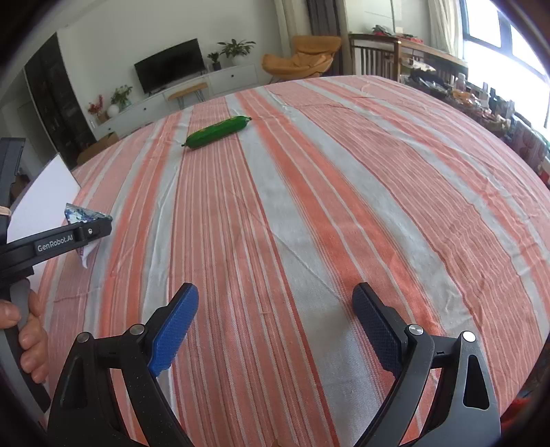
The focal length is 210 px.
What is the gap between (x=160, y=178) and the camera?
0.24m

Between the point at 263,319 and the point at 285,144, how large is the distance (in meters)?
0.20

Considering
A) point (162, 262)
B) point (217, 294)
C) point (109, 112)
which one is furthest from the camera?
point (109, 112)

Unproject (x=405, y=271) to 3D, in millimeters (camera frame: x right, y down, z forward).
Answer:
(88, 29, 118)

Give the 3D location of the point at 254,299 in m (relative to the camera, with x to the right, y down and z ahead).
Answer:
(-0.011, 0.045, 0.126)

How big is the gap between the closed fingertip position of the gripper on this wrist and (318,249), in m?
0.04

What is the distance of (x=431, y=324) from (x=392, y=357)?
0.192 feet

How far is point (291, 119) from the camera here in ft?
0.95

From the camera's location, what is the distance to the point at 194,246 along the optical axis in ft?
0.53

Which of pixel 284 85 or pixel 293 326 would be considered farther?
pixel 284 85

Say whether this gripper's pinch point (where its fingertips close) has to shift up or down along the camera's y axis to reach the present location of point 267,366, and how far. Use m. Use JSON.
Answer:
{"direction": "down", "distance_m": 0.039}

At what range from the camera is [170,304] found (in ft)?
0.29

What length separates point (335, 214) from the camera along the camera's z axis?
0.522 feet

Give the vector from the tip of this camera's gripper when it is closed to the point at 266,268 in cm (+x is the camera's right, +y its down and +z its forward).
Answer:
(-0.5, -1.0, 1.0)

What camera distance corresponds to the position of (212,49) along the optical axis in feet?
6.17

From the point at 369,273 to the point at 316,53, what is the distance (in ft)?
8.10

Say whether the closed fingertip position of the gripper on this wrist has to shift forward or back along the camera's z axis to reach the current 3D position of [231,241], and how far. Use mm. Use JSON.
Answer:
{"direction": "forward", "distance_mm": 29}

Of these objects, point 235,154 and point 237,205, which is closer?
point 237,205

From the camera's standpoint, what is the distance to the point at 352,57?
5.323 ft

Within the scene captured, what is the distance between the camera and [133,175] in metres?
0.27

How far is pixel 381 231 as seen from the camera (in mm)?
141

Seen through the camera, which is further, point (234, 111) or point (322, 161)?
point (234, 111)

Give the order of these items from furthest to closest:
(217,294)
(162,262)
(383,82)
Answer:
(383,82) > (162,262) > (217,294)

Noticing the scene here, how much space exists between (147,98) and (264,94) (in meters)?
2.56

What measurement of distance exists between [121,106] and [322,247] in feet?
10.52

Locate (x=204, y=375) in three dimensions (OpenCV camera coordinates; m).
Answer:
(-0.040, 0.087, 0.097)

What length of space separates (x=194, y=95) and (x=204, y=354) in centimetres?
279.6
